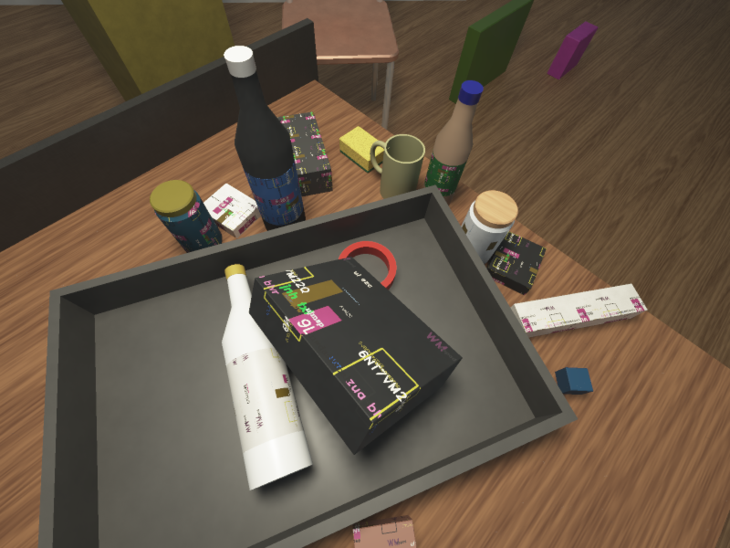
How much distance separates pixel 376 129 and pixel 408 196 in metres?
0.270

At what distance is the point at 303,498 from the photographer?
43.6 cm

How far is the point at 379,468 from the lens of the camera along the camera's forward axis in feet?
1.490

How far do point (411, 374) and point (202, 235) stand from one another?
1.298 feet

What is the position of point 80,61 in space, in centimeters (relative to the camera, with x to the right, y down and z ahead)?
(-160.0, -119.4, 193.1)

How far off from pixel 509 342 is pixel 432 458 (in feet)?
0.635

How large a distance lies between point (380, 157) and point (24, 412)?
695 mm

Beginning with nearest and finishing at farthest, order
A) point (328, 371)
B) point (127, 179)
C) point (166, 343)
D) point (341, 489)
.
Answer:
point (328, 371)
point (341, 489)
point (166, 343)
point (127, 179)

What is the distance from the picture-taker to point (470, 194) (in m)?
0.684

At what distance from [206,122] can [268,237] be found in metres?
0.355

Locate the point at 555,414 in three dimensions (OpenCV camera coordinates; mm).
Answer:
(243, 179, 439)

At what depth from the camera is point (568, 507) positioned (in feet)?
1.456

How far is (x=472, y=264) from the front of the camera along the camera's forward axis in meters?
0.530

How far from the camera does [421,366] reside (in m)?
0.386

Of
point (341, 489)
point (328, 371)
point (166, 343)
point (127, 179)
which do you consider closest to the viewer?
point (328, 371)

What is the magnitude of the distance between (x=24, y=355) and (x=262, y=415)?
15.66 inches

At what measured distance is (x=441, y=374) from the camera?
1.280ft

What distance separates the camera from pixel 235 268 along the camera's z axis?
0.527 metres

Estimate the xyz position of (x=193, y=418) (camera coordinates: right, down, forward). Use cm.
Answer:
(-23.6, 20.0, 47.4)

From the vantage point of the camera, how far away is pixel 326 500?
0.436 metres

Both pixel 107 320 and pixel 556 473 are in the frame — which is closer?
pixel 556 473

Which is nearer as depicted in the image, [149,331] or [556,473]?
[556,473]

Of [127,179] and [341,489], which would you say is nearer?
[341,489]
